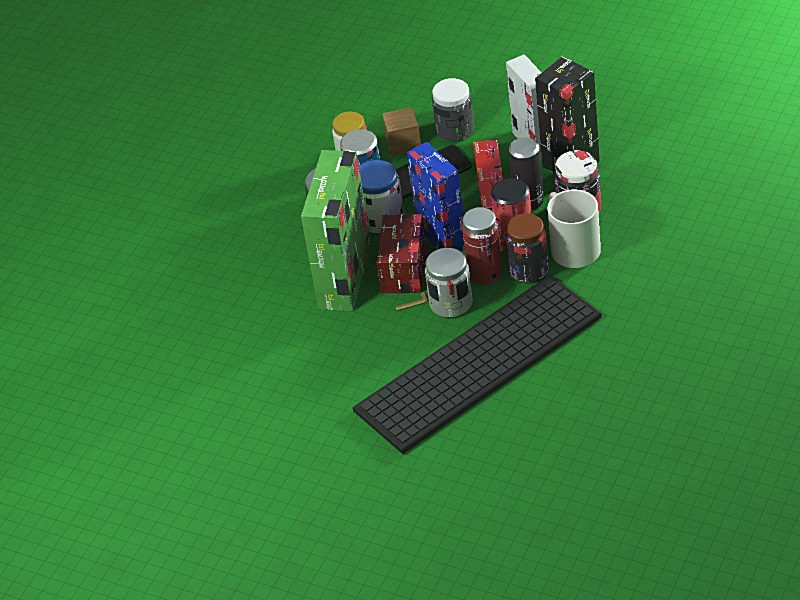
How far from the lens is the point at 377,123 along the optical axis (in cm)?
436.9

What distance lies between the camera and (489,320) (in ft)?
12.988

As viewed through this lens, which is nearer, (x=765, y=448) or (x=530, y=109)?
(x=765, y=448)

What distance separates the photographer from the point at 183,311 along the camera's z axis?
13.372 ft

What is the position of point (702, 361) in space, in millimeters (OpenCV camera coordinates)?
(497, 101, 3865)

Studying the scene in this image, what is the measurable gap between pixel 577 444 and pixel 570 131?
629 millimetres

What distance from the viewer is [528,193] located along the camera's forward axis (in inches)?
158.22

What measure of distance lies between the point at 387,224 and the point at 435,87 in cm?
33.8

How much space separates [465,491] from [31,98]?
1336mm

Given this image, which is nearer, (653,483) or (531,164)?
(653,483)

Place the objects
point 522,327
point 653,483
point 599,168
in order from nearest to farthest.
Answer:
point 653,483 < point 522,327 < point 599,168

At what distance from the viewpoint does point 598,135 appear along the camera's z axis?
428.1 cm

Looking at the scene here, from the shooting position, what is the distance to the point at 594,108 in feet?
13.573

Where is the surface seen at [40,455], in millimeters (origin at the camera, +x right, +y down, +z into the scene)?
(-592, 256, 3875)

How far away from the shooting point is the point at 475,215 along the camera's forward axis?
3.970m

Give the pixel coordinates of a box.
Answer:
(566, 111)

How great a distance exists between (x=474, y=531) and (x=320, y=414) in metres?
0.365

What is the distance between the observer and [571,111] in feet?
13.404
